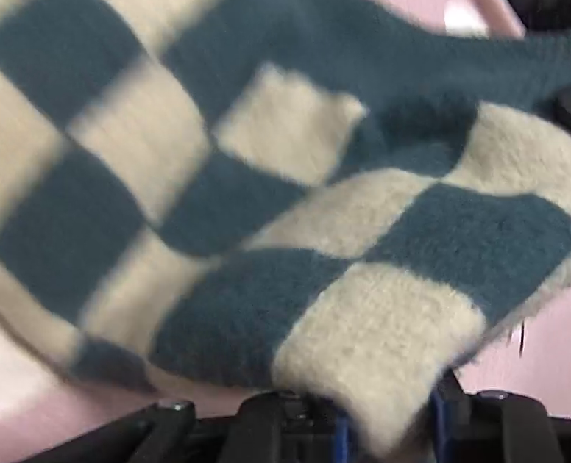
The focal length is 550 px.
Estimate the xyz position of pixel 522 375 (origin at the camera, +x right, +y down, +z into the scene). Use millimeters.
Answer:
(173, 109, 368)

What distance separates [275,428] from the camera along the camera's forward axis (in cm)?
9.0

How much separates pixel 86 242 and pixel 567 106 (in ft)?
0.597

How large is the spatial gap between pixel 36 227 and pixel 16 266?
0.60 inches

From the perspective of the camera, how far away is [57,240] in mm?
178

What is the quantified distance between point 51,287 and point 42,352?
0.084 feet

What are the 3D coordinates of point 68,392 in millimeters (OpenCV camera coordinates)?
(-86, 61, 192)

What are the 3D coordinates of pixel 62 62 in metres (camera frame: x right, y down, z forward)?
(-0.082, -0.059, 0.177)

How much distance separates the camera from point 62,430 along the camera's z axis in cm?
18.8

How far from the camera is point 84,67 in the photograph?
182 mm

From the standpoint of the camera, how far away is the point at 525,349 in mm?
376

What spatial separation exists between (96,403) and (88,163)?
0.090 m

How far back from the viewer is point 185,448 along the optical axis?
91 mm

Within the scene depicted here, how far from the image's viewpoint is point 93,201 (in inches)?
7.20

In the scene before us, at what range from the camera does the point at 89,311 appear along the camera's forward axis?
183mm

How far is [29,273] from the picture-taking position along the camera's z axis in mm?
175
